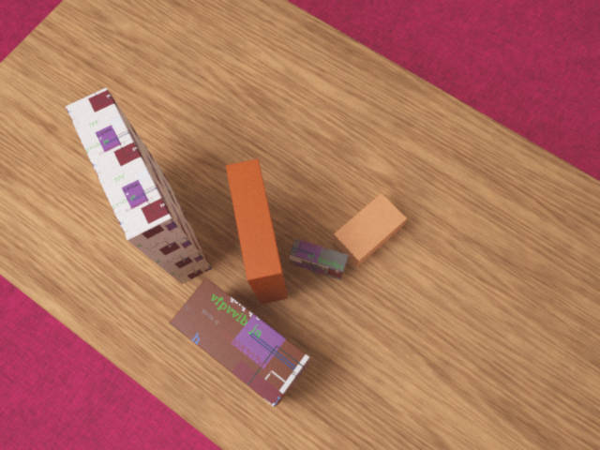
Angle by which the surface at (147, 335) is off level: 0°
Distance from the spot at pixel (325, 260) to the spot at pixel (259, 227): 15.2 centimeters
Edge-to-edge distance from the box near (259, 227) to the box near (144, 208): 6.3 centimeters
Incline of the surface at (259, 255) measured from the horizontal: 0°
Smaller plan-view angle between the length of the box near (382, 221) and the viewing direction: 51°
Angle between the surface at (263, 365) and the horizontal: 0°
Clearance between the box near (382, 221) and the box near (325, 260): 0.9 centimeters
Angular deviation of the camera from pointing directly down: 17°
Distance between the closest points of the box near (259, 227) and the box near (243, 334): 2.3 centimeters
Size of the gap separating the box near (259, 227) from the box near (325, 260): 1.5 centimeters
